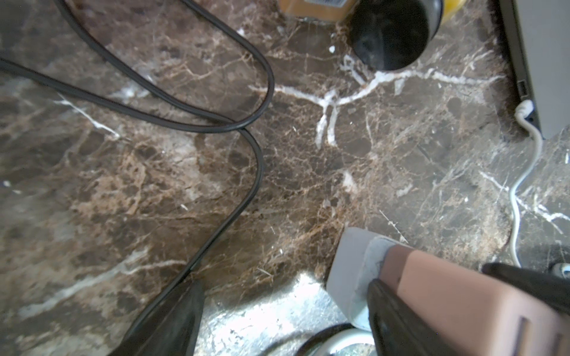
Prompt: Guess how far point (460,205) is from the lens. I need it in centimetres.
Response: 16.1 cm

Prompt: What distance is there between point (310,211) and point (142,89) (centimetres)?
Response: 10.2 cm

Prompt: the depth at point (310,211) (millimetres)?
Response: 118 mm

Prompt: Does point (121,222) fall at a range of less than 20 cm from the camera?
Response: yep

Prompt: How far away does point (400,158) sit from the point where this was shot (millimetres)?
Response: 140 mm

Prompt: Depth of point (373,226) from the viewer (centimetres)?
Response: 13.3 cm

